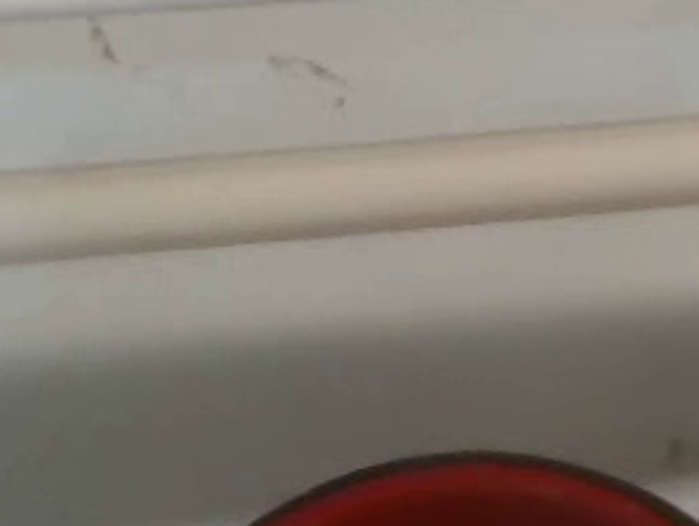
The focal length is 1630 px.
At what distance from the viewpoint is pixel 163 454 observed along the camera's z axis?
441 mm

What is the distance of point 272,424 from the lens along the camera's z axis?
1.455 feet

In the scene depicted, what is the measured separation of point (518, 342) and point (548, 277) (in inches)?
0.92

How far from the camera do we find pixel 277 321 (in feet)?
1.513

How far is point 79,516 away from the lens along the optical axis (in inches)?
17.03

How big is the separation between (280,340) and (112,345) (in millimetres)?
46

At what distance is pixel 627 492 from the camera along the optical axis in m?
0.381

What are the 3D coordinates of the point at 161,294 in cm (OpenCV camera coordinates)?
(-5.3, 0.9, 46.9)

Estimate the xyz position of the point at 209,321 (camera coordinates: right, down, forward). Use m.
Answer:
(-0.039, 0.016, 0.463)

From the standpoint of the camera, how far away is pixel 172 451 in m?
0.441

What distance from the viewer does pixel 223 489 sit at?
0.434 meters

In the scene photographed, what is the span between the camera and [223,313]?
1.522 ft

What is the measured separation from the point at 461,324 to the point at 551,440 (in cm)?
4.4

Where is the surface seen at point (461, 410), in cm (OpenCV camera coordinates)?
(3.0, 4.0, 44.1)

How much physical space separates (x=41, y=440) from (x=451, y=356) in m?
0.111

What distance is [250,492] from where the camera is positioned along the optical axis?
43.2cm

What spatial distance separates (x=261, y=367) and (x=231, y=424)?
19 mm

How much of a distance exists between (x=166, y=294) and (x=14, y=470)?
64 millimetres
